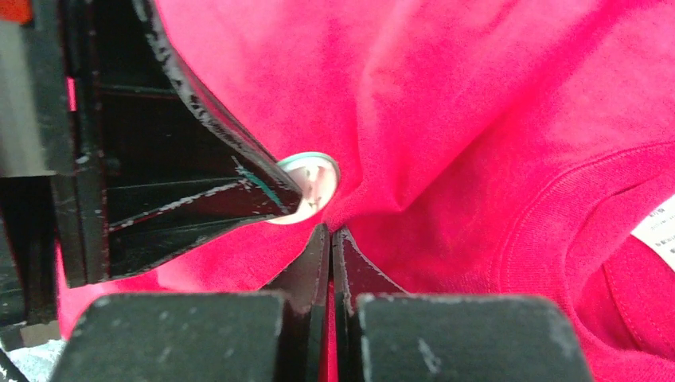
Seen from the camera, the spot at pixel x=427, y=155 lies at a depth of 152 mm.
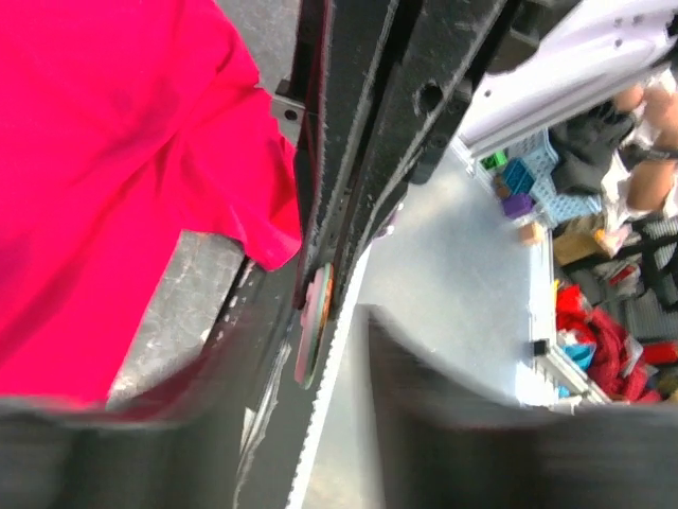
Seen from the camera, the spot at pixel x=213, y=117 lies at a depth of 423 mm.
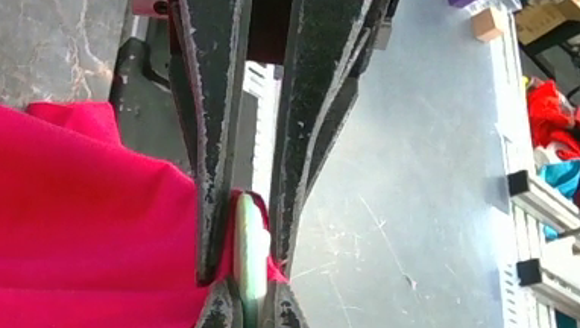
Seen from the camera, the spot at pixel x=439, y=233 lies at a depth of 641 mm.
